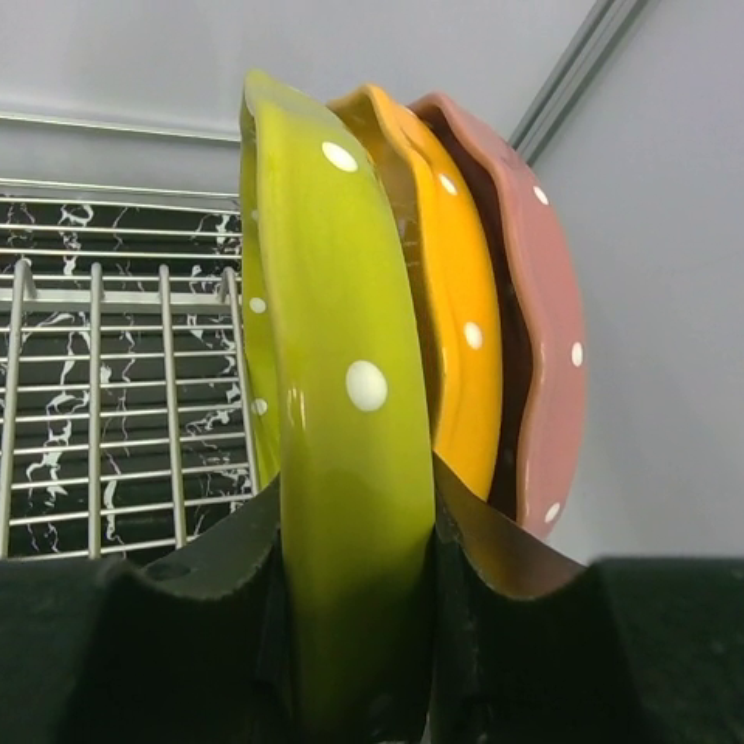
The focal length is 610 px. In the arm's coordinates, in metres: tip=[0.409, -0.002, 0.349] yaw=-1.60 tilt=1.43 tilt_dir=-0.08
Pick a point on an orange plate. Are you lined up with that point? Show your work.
Orange plate: pixel (451, 278)
Spot straight below the gripper: (230, 647)
Offset right in the image ~ 0.015 m
Offset up in the image ~ 0.041 m
Image right, in the arm's axes = (cos(yaw), sin(yaw)) = (cos(-1.60), sin(-1.60)) = (-0.029, -1.000)
Image up, in the arm's axes = (-sin(yaw), cos(yaw)) = (1.000, -0.029)
Move = offset right * image right + offset up * image up = 0.015 * (-0.029, -1.000) + 0.041 * (1.000, -0.029) = (0.041, -0.016) m
Goal = tip + move = (0.409, -0.002) + (0.041, -0.016) = (0.450, -0.018) m
Length of the move = sqrt(0.041**2 + (-0.016)**2) = 0.044 m
Lined up (within 0.02 m)? 0.044 >= 0.02, so no
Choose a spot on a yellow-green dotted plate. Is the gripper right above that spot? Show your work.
Yellow-green dotted plate: pixel (327, 310)
Spot straight below the gripper: (230, 647)
Offset right in the image ~ -0.024 m, ignoring height (the point only appears right of the landing spot because of the viewpoint)
Offset up in the image ~ -0.004 m
Image right, in the arm's axes = (cos(yaw), sin(yaw)) = (cos(-1.60), sin(-1.60)) = (-0.029, -1.000)
Image up, in the arm's axes = (-sin(yaw), cos(yaw)) = (1.000, -0.029)
Move = offset right * image right + offset up * image up = -0.024 * (-0.029, -1.000) + (-0.004) * (1.000, -0.029) = (-0.003, 0.024) m
Goal = tip + move = (0.409, -0.002) + (-0.003, 0.024) = (0.406, 0.022) m
Length of the move = sqrt((-0.003)**2 + 0.024**2) = 0.024 m
Lined up (within 0.02 m)? 0.024 >= 0.02, so no
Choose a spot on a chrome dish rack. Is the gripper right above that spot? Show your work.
Chrome dish rack: pixel (62, 409)
Spot straight below the gripper: (230, 647)
Offset right in the image ~ -0.146 m
Offset up in the image ~ 0.161 m
Image right, in the arm's axes = (cos(yaw), sin(yaw)) = (cos(-1.60), sin(-1.60)) = (-0.029, -1.000)
Image up, in the arm's axes = (-sin(yaw), cos(yaw)) = (1.000, -0.029)
Move = offset right * image right + offset up * image up = -0.146 * (-0.029, -1.000) + 0.161 * (1.000, -0.029) = (0.165, 0.141) m
Goal = tip + move = (0.409, -0.002) + (0.165, 0.141) = (0.574, 0.139) m
Length of the move = sqrt(0.165**2 + 0.141**2) = 0.217 m
Lined up (within 0.02 m)? 0.217 >= 0.02, so no
